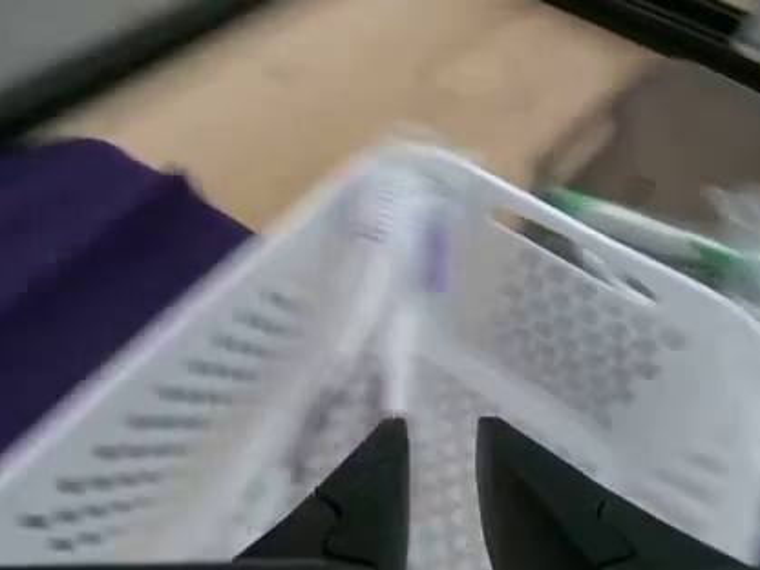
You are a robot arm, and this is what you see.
1. Check whether the white bin at (x=598, y=348) sits less than 3 in away from the jaw tips. (Y/N)
N.
